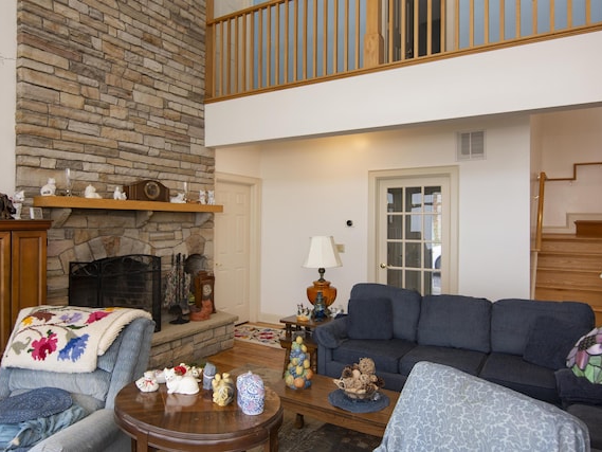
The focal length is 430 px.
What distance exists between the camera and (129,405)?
1943 mm

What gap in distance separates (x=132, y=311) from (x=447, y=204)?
3714 mm

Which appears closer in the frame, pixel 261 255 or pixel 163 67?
pixel 163 67

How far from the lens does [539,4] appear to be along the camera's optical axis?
186 inches

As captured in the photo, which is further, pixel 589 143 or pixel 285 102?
pixel 589 143

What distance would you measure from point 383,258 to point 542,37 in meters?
2.95

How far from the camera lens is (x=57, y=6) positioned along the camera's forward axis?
12.0ft

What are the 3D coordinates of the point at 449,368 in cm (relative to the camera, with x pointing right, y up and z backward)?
(54, -52, -157)

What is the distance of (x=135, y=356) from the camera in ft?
7.42

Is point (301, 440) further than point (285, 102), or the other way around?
point (285, 102)

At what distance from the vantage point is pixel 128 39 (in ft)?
14.0

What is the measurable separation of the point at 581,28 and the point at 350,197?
3.01m

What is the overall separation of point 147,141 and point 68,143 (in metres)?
0.85

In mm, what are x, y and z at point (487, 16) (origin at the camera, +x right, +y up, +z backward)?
(1399, 1574, -3259)

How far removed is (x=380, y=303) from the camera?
3661 mm

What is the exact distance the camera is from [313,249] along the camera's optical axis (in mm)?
3926

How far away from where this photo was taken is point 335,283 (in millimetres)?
5590

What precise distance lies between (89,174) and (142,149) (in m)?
0.65

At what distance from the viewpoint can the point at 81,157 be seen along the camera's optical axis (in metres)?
3.84

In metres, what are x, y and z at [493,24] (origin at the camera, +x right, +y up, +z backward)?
(2.28, 2.38, -5.14)

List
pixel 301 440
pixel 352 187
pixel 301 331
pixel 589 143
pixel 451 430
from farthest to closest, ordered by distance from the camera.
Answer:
pixel 589 143
pixel 352 187
pixel 301 331
pixel 301 440
pixel 451 430

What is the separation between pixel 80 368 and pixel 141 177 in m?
2.57

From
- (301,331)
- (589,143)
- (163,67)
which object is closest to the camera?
(301,331)
